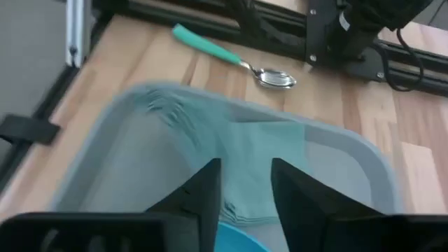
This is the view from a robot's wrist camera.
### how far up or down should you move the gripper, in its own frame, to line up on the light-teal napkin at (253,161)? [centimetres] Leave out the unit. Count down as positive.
7.7

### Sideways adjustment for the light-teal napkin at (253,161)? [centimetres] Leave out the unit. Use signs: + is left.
-2.3

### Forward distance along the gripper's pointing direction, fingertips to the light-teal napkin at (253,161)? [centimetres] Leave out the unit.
14.4

